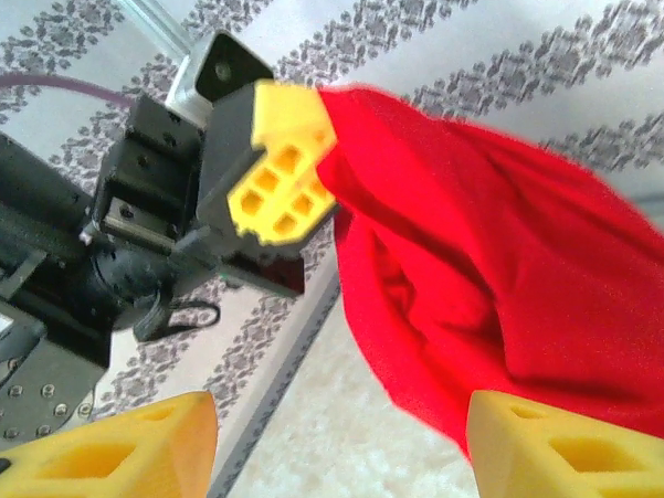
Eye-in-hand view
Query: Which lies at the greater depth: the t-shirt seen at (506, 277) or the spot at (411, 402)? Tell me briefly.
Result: the spot at (411, 402)
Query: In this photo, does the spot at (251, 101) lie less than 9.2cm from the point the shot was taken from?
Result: no
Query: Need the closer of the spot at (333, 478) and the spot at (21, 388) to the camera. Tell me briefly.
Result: The closer one is the spot at (21, 388).
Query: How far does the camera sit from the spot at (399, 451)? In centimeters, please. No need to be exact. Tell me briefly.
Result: Around 53cm.
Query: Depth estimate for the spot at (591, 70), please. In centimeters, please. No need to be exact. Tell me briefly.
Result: Maybe 45cm.
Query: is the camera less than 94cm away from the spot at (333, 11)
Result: yes
